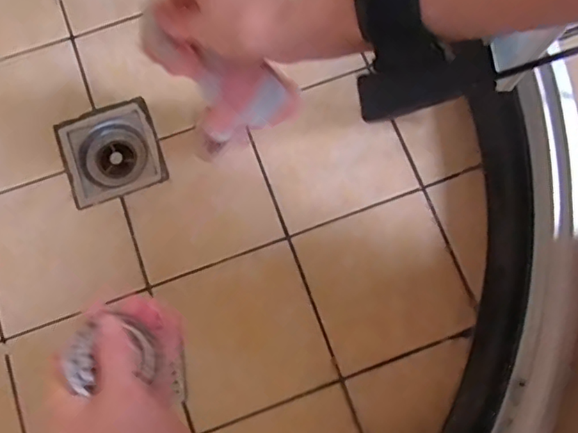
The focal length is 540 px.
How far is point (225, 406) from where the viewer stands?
0.509 meters

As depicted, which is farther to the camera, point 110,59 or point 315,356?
point 110,59

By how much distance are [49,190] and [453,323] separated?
1.421 feet

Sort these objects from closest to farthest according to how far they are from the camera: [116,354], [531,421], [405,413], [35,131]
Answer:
[116,354], [531,421], [405,413], [35,131]

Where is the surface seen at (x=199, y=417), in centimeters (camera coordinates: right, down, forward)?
(-8.5, 18.9, 50.5)

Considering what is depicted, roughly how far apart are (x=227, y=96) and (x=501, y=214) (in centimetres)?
29.0

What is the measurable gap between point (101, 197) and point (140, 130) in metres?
0.086

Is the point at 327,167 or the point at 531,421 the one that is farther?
the point at 327,167

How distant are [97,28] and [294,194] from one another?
0.959ft

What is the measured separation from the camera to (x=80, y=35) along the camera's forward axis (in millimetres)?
591

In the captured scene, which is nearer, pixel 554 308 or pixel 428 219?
pixel 554 308

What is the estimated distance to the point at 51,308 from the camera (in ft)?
1.729

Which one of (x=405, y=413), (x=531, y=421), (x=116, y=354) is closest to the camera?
(x=116, y=354)

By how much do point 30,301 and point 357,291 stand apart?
1.067ft

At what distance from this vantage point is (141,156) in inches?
22.36

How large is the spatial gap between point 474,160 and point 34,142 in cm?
46.6

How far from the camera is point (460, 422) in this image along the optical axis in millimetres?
488

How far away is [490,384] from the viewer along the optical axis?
1.569 ft

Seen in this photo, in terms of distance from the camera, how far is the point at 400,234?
54.7cm

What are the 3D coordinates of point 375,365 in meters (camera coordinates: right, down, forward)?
(0.084, 0.145, 0.524)

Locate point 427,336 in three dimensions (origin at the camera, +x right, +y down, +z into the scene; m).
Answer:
(0.136, 0.118, 0.530)

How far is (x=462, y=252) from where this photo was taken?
21.23 inches

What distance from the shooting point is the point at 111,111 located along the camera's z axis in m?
0.577
